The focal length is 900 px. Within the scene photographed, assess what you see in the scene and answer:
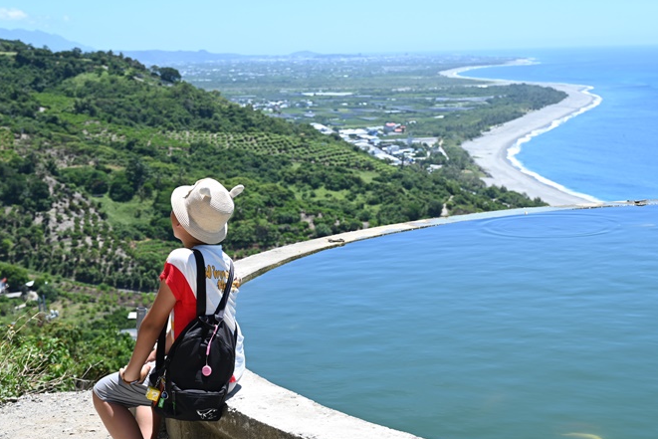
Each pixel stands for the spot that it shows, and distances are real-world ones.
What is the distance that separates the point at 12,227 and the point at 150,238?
358 inches

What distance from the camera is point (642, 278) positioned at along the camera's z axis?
6797mm

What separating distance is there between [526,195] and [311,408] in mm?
60503

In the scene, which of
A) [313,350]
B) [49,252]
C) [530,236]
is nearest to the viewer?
[313,350]

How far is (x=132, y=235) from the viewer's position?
59283mm

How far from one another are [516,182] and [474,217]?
207 ft

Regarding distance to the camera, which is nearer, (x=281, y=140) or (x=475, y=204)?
(x=475, y=204)

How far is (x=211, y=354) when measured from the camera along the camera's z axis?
11.9 feet

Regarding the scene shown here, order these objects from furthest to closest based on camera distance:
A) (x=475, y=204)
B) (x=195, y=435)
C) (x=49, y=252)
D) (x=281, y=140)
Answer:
(x=281, y=140)
(x=49, y=252)
(x=475, y=204)
(x=195, y=435)

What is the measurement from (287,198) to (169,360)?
51909 millimetres

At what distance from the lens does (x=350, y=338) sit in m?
5.67

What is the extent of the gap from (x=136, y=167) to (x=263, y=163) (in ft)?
30.0

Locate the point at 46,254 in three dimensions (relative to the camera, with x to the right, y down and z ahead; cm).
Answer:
(-1743, 216, 5712)

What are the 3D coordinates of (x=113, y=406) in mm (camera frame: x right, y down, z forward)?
(-906, 792, 3883)

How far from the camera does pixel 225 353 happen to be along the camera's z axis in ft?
12.0

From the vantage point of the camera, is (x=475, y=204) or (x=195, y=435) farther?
(x=475, y=204)

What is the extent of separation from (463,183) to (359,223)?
70.8ft

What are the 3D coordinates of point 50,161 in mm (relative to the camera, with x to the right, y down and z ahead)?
(-20287, -4210, 67468)

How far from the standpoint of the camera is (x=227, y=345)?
3.65 meters

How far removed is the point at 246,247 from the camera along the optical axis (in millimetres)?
45242

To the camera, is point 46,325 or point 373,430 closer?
point 373,430

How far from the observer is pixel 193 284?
11.9 feet

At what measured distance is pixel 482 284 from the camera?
22.7 ft
